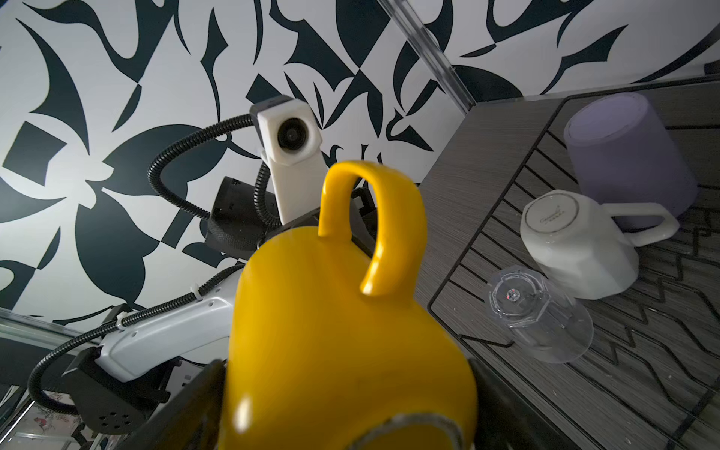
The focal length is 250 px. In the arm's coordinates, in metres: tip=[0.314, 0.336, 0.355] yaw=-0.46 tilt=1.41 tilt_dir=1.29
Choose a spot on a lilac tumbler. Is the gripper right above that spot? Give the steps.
Lilac tumbler: pixel (628, 163)
Going straight down, the gripper lands at: (348, 370)
Gap right in the picture ≈ 0.167 m
Gap up in the picture ≈ 0.176 m
Picture right, in the arm's axes = (cos(yaw), sin(yaw)) = (cos(-0.46), sin(-0.46)) = (0.896, -0.444)
Picture up, in the arm's axes = (-sin(yaw), cos(yaw)) = (0.444, 0.896)
Move = gap right · picture right + gap up · picture up = 0.167 · (0.896, -0.444) + 0.176 · (0.444, 0.896) = (0.228, 0.084) m
Target = tip + move = (0.314, 0.336) + (0.228, 0.084) = (0.542, 0.420) m
Distance to move = √(0.228² + 0.084²) = 0.243 m
Lined up (within 0.02 m)? 0.243 ≥ 0.02, so no
